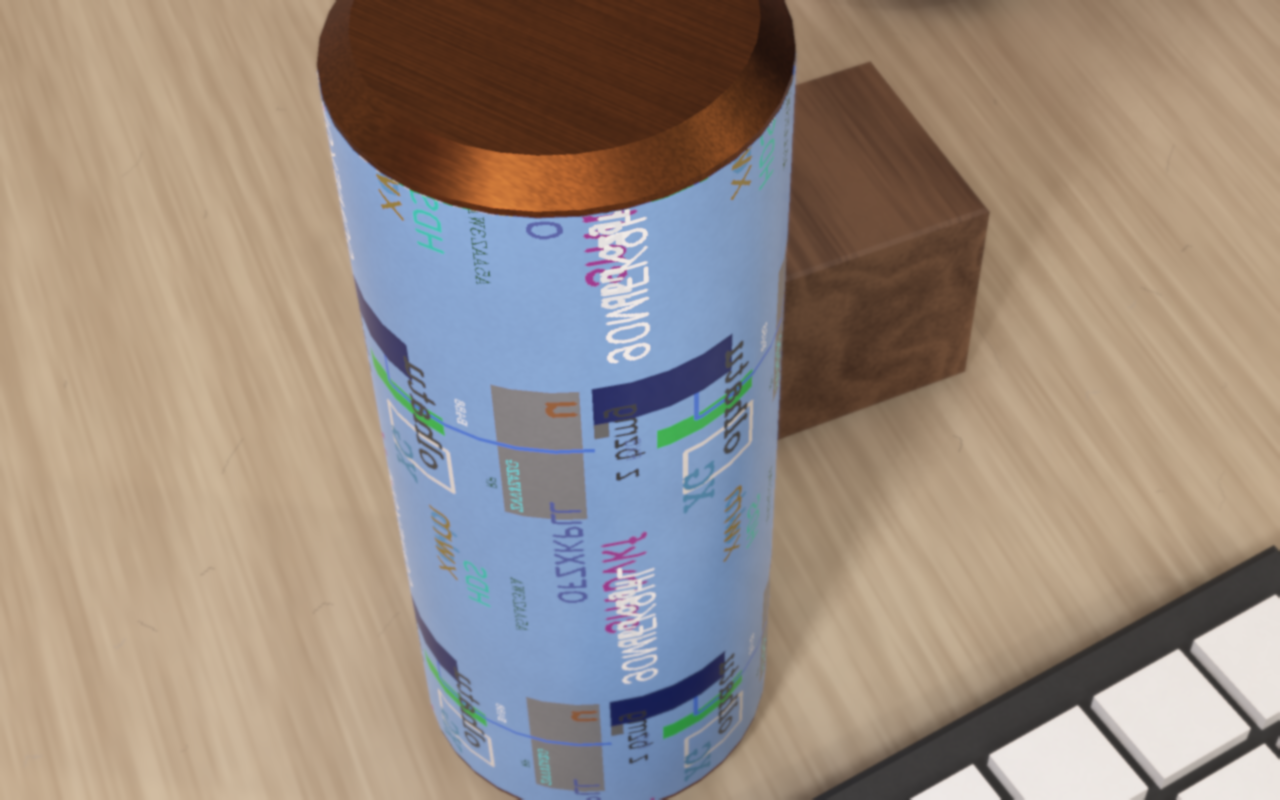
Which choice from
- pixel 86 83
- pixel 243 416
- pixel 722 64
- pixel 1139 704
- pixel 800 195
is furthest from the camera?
pixel 86 83

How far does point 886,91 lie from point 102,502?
151 millimetres

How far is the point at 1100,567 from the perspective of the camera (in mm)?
340

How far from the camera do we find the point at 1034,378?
36.7 centimetres

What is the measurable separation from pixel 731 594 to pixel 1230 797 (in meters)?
0.08

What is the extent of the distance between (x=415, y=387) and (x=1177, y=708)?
13.0cm

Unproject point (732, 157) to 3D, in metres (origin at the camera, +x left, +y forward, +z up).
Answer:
(-0.010, 0.217, 0.025)

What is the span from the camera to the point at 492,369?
0.763 feet

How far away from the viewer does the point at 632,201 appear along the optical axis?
213mm

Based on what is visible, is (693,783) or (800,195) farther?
(800,195)

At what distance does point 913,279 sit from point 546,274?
13.4cm

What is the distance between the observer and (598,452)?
0.24m

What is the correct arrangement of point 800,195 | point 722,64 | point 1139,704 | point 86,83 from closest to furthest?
1. point 722,64
2. point 1139,704
3. point 800,195
4. point 86,83

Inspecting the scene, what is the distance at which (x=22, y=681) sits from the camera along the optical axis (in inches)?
12.99

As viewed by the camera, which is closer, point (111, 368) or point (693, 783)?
point (693, 783)

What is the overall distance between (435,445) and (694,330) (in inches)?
1.49

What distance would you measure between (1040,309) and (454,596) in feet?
0.48

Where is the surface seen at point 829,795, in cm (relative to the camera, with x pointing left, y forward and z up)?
(-2.7, 29.9, -5.7)

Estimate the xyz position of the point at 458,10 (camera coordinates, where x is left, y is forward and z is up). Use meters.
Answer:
(0.020, 0.227, 0.043)

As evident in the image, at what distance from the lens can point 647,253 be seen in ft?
0.72

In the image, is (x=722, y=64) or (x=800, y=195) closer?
(x=722, y=64)

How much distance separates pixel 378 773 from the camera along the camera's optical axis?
1.043 ft

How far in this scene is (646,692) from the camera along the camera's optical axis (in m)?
0.28
